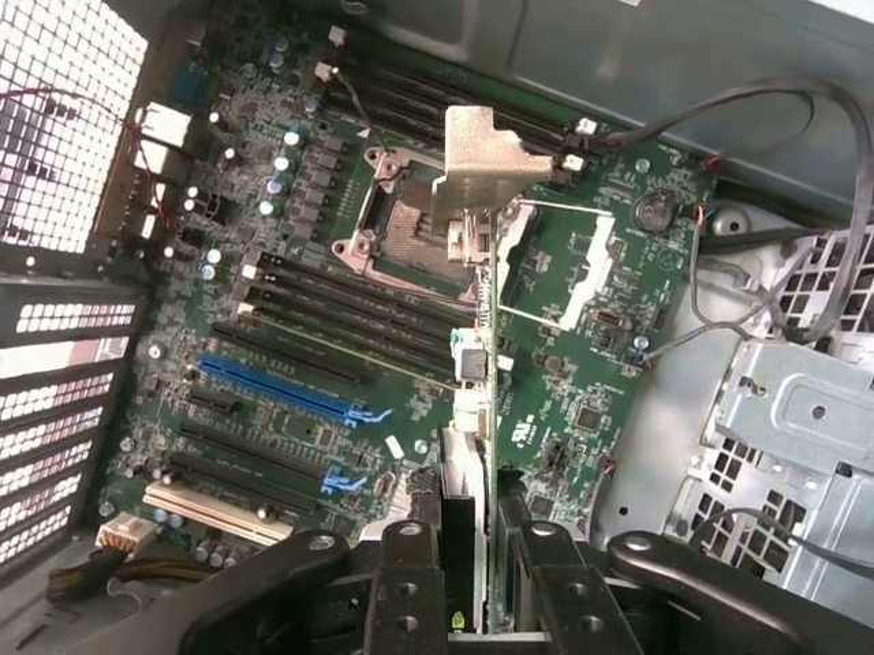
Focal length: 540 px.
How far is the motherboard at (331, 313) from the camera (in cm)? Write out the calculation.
True size ~ 28.0 cm
Opposite edges: (163, 251), (623, 422)
Apparent size = sqrt((623 - 163)**2 + (422 - 251)**2) = 491 px
Distance from the camera = focal length * true size / apparent size = 540 * 28.0 / 491 = 30.8 cm
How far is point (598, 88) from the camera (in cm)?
27.5
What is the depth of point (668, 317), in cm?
31.6
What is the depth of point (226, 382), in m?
0.31
